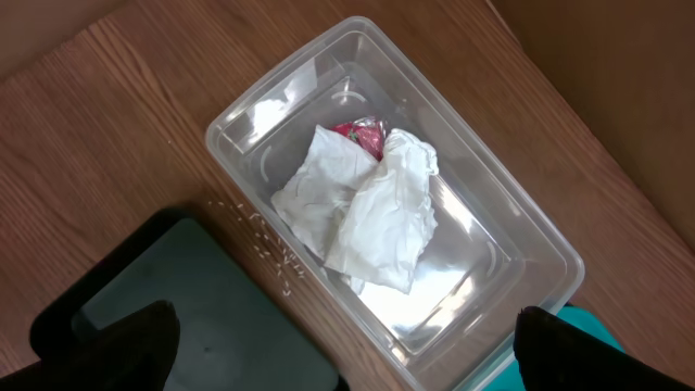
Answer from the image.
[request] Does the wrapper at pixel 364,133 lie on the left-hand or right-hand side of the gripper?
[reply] right
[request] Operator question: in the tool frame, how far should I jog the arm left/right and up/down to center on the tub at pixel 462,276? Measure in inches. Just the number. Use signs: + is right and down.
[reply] (+5.1, +7.4)
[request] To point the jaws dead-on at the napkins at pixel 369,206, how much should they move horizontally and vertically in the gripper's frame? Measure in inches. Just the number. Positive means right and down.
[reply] (+0.8, +3.5)
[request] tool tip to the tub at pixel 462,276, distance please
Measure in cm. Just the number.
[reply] 33.9
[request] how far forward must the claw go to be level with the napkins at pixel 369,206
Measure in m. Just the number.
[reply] 0.232
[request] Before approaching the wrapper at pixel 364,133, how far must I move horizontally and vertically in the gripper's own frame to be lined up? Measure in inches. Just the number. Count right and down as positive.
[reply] (+0.7, +1.5)
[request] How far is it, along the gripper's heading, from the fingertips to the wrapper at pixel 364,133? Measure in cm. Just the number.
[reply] 31.3
